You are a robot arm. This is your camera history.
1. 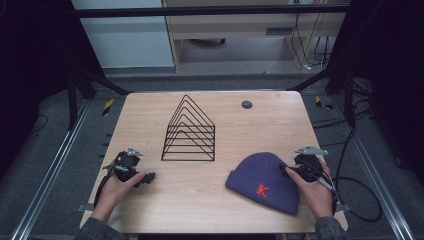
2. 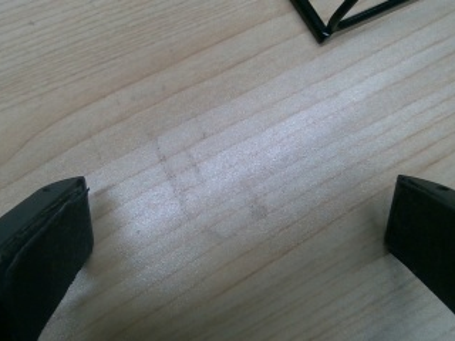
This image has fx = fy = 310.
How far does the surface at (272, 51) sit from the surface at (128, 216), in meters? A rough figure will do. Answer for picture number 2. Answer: around 0.08 metres
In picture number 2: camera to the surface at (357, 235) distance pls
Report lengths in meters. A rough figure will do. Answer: around 0.10 metres
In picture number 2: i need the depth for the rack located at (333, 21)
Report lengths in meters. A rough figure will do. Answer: around 0.11 metres
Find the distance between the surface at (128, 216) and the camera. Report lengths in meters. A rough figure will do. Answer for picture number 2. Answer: around 0.10 metres
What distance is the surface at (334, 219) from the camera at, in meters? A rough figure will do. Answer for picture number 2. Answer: around 0.10 metres
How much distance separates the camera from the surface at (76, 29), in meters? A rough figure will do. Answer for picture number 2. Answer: around 0.12 metres
